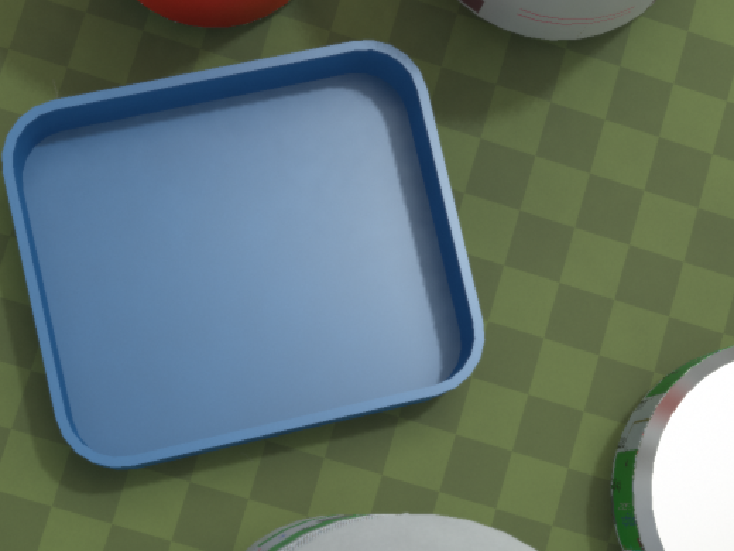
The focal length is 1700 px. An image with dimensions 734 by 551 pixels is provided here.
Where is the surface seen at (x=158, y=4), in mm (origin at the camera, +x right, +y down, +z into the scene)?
(-58, -76, 479)

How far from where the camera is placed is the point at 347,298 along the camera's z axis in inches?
19.06

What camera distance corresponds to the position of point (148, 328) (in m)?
0.478

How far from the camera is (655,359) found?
0.493 m

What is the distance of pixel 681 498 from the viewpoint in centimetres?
45.3

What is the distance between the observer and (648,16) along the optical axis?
1.665ft

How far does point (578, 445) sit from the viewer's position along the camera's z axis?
0.487 m

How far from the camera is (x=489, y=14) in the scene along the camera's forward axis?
49.1cm

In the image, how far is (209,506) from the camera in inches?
18.71

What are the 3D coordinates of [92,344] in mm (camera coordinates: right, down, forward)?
(-76, 19, 476)

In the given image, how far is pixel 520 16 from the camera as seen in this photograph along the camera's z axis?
1.579 feet

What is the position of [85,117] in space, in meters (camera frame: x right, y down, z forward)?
(-0.078, -0.044, 0.475)

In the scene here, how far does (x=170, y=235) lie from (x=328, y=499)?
0.087m
